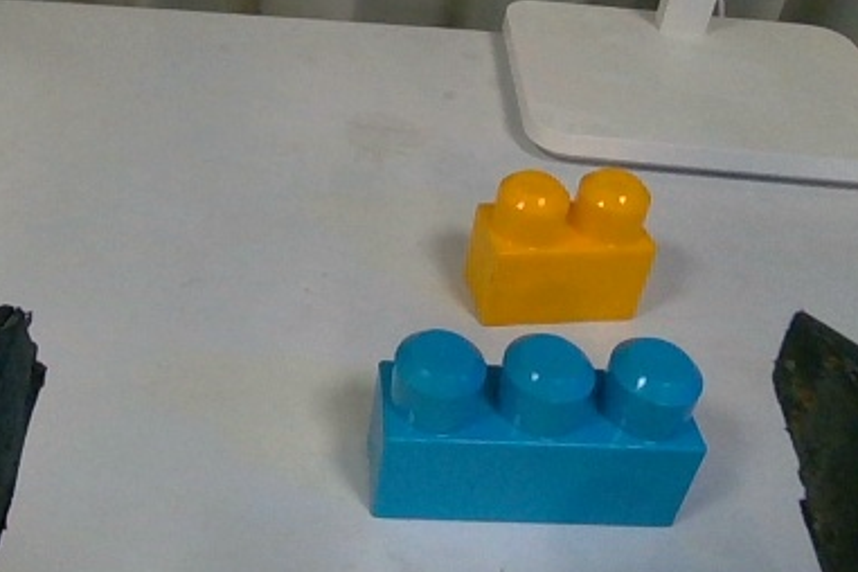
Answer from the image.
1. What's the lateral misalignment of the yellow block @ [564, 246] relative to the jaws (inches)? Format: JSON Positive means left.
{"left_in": -3.4}
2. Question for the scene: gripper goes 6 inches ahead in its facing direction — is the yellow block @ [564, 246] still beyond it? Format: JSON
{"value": true}
